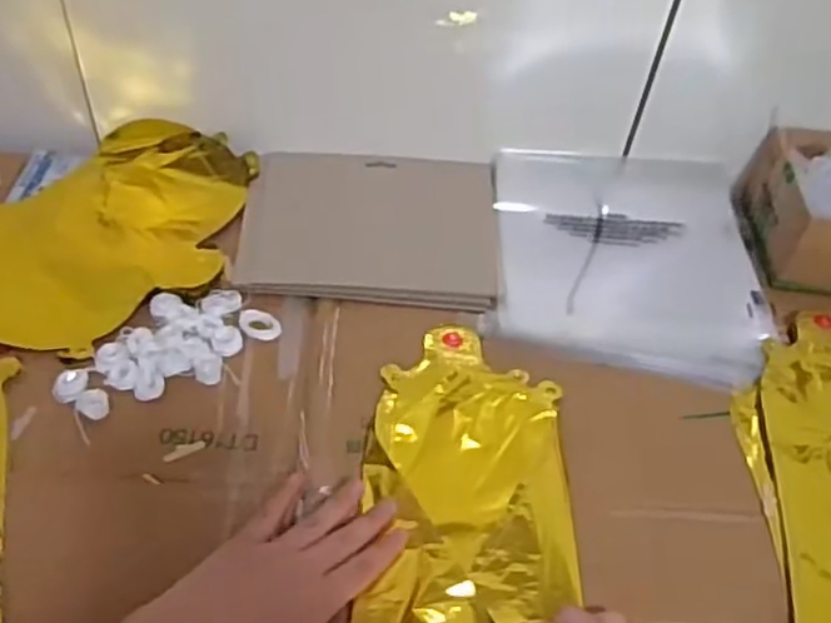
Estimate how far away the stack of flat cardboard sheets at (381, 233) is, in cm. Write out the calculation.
Opposite edges: (242, 216), (498, 240)
True size ≈ 20.8 cm
Size in pixels = sqrt((498 - 242)^2 + (240 - 216)^2) = 257 px
Focal length ≈ 830 px
Distance = focal length * true size / size in pixels = 830 * 20.8 / 257 = 67.2 cm
